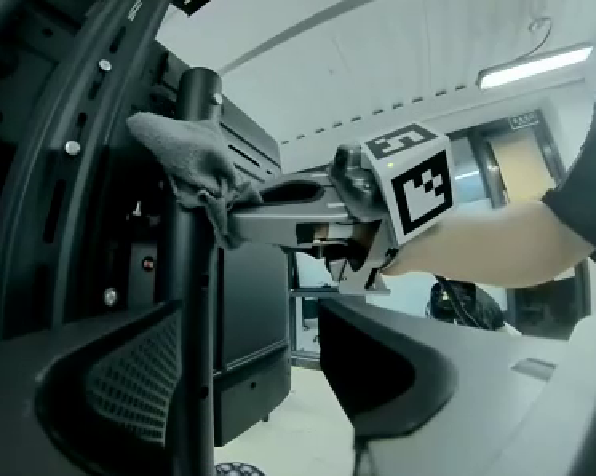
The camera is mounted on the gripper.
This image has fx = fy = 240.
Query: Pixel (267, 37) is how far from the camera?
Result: 44.9 inches
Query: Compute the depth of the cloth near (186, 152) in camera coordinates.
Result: 6.0 inches
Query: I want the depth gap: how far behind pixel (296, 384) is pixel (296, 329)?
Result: 36.2 inches
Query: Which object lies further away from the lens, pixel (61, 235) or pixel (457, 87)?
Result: Pixel (457, 87)
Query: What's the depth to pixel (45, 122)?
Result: 3.9 inches
